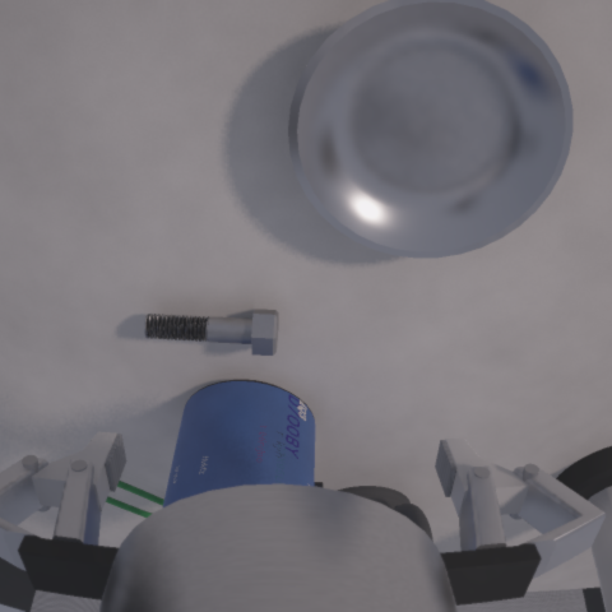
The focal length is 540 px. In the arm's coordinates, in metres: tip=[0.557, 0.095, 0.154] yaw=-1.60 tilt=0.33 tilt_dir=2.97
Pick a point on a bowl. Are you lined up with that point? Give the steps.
Bowl: at (430, 126)
Where the gripper would land: (295, 260)
Gap right in the picture: about 0.046 m
Gap up in the picture: about 0.065 m
Picture right, in the arm's axes = (cos(yaw), sin(yaw)) = (cos(-1.60), sin(-1.60)) = (-0.029, -1.000)
Picture up, in the arm's axes = (-sin(yaw), cos(yaw)) = (1.000, -0.029)
Move = gap right * picture right + gap up * picture up = 0.046 * (-0.029, -1.000) + 0.065 * (1.000, -0.029) = (0.064, -0.048) m
Goal = tip + move = (0.557, 0.095) + (0.064, -0.048) = (0.621, 0.047) m
Distance to move = sqrt(0.064^2 + (-0.048)^2) = 0.080 m
Lined up (within 0.02 m)? 0.080 >= 0.02, so no
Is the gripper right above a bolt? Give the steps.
Bolt: at (218, 329)
Where the gripper would land: (295, 260)
Gap right in the picture: about -0.032 m
Gap up in the picture: about -0.030 m
Picture right, in the arm's axes = (cos(yaw), sin(yaw)) = (cos(-1.60), sin(-1.60)) = (-0.029, -1.000)
Picture up, in the arm's axes = (-sin(yaw), cos(yaw)) = (1.000, -0.029)
Move = gap right * picture right + gap up * picture up = -0.032 * (-0.029, -1.000) + (-0.030) * (1.000, -0.029) = (-0.029, 0.033) m
Goal = tip + move = (0.557, 0.095) + (-0.029, 0.033) = (0.528, 0.128) m
Distance to move = sqrt((-0.029)^2 + 0.033^2) = 0.044 m
Lined up (within 0.02 m)? 0.044 >= 0.02, so no
